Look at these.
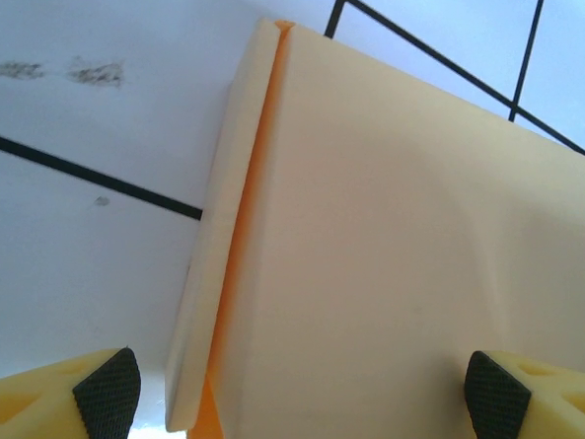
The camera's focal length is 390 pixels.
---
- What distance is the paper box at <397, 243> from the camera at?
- The paper box at <397, 243> has a depth from the camera of 0.105 metres.
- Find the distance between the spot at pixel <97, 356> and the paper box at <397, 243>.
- The paper box at <397, 243> lies at a distance from the spot at pixel <97, 356> of about 0.077 metres.
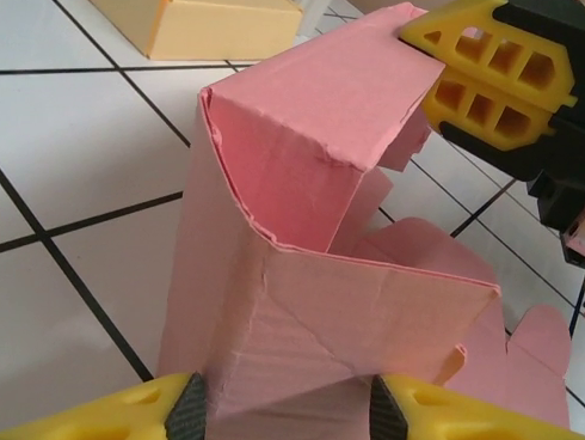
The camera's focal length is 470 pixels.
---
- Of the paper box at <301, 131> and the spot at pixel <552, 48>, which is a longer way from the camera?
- Seen from the camera, of the paper box at <301, 131> and the spot at pixel <552, 48> the further one is the spot at pixel <552, 48>.
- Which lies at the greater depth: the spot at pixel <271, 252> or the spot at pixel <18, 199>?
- Comparing the spot at pixel <271, 252> with the spot at pixel <18, 199>, the object at greater depth is the spot at pixel <18, 199>.
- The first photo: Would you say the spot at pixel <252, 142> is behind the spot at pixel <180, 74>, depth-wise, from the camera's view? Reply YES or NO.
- NO
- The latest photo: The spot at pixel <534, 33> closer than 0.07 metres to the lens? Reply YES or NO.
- NO
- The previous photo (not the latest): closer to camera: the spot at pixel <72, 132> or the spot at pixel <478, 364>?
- Of the spot at pixel <72, 132> and the spot at pixel <478, 364>, the lower depth value goes to the spot at pixel <478, 364>.
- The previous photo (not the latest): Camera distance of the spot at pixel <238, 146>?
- Along the camera's viewing axis, the spot at pixel <238, 146> is 0.102 metres out.
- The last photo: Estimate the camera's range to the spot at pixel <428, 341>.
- The spot at pixel <428, 341> sits 0.085 metres from the camera.
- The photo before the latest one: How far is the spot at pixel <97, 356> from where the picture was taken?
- The estimated depth of the spot at pixel <97, 356> from the camera is 0.083 metres.
